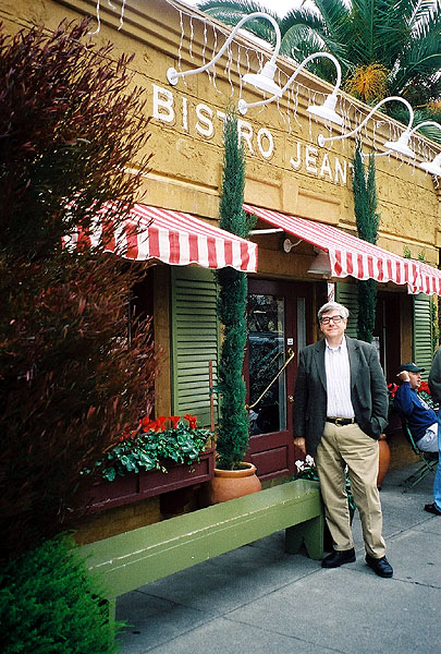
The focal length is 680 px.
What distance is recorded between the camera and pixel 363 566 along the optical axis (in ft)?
16.3

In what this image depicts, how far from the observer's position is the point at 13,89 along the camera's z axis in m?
2.39

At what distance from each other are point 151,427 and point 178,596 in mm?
1367

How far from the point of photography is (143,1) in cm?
567

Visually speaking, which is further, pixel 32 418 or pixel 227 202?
pixel 227 202

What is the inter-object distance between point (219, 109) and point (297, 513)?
3.88 meters

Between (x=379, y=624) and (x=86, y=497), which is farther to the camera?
(x=379, y=624)

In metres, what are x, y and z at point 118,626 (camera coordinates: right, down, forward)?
(-0.41, 1.20, 2.70)

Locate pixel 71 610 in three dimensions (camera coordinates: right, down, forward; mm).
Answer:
(-543, 1032, 2457)

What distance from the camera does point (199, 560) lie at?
4.06 meters

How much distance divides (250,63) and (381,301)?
14.2 feet

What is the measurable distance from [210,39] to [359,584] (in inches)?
193

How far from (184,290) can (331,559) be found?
8.61 ft

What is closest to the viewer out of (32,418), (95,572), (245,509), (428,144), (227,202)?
(32,418)

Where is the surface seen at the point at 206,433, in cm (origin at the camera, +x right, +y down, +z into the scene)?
(-12, 90, 571)

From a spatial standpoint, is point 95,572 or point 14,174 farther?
point 95,572

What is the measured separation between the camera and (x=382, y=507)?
6.90 m

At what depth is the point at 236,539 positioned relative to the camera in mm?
4367

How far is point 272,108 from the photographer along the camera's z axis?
7230 millimetres

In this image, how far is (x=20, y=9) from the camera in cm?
480

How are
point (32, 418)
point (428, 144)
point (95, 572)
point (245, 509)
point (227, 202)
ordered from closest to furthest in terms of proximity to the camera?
1. point (32, 418)
2. point (95, 572)
3. point (245, 509)
4. point (227, 202)
5. point (428, 144)

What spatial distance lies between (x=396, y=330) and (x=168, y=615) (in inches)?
263

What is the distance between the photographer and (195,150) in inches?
246
